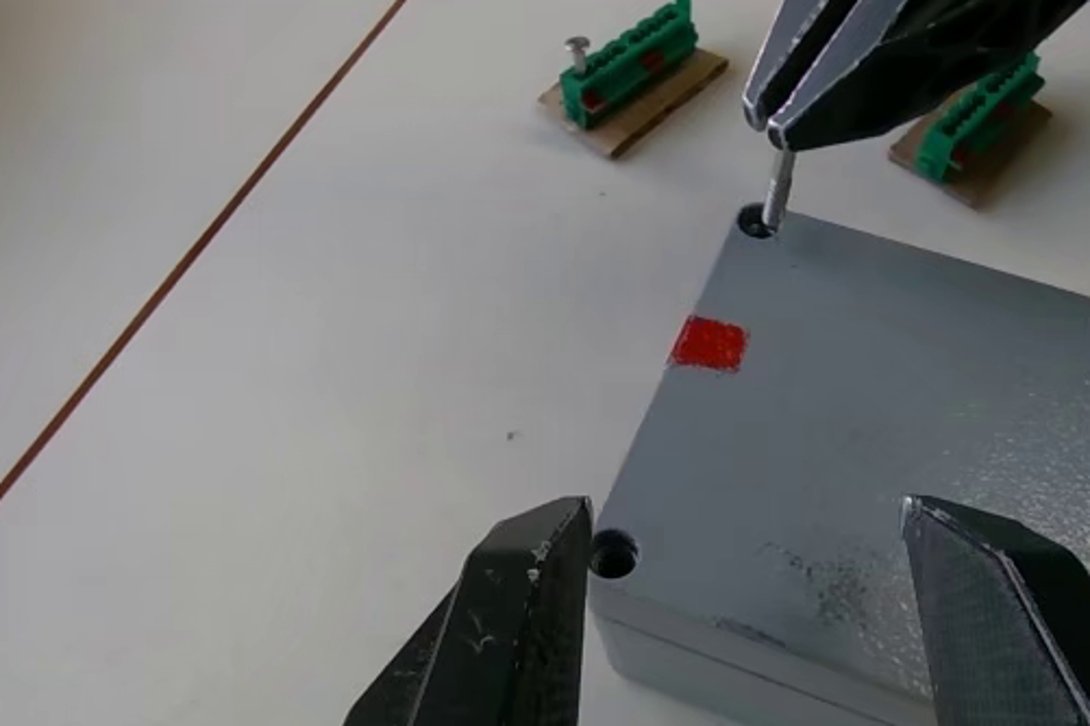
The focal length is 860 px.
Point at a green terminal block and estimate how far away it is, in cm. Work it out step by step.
Position in the image: (623, 70)
Opposite edges: (616, 39), (649, 86)
Apparent size = sqrt((649 - 616)^2 + (86 - 39)^2) = 57 px
True size: about 1.5 cm
Distance from the camera = focal length * true size / apparent size = 860 * 1.5 / 57 = 22.6 cm
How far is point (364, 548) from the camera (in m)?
0.181
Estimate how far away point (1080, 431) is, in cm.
13.2
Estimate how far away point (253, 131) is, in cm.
24.3
